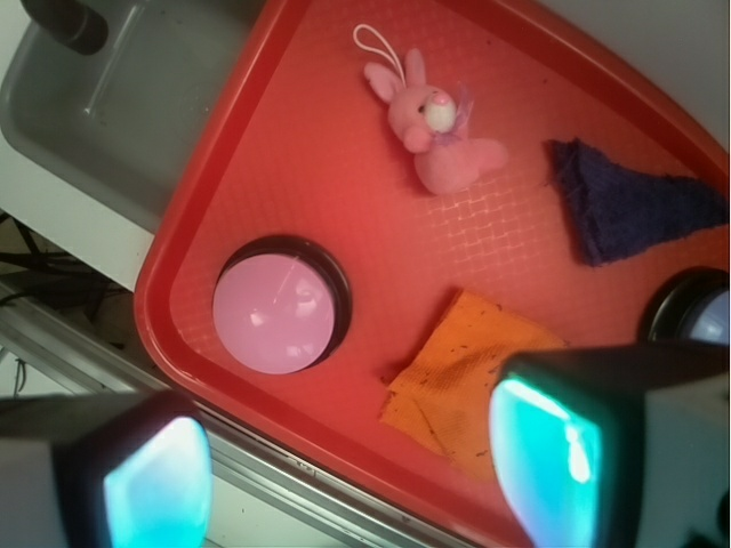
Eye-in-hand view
estimated 3D distance, point <350, 219> to point <29, 82>: 24cm
estimated depth of point <350, 219>: 23cm
Euclidean point <725, 219>–point <475, 485>: 23cm
point <283, 225> depth estimate: 23cm
